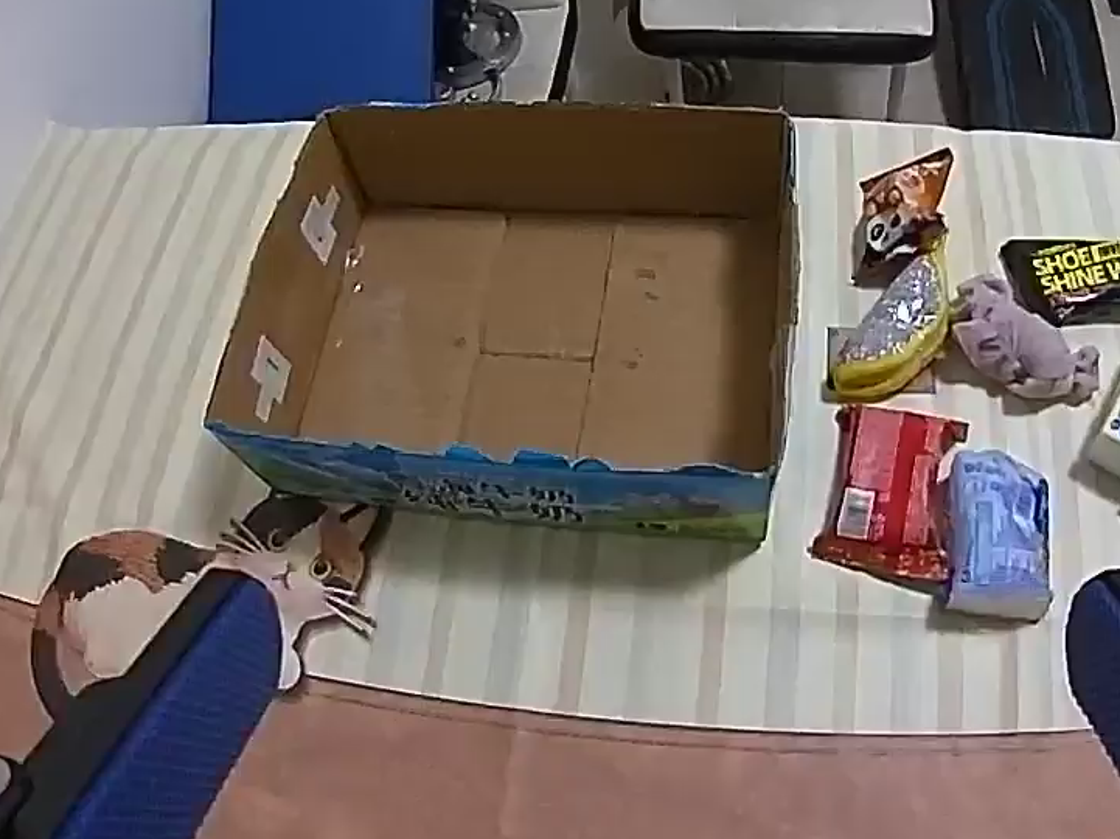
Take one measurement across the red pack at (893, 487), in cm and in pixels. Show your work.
True span ≈ 10.5 cm
Endpoints: (875, 577), (910, 411)
Span in the image = sqrt((910 - 875)^2 + (577 - 411)^2) = 170 px
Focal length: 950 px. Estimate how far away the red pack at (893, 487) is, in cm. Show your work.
Distance from the camera = focal length * true span / span in the image = 950 * 10.5 / 170 = 58.7 cm
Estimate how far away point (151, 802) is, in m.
0.076
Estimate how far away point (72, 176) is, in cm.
76.8
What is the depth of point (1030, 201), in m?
0.694
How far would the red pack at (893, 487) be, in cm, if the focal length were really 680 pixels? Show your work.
Distance from the camera = focal length * true span / span in the image = 680 * 10.5 / 170 = 42.0 cm
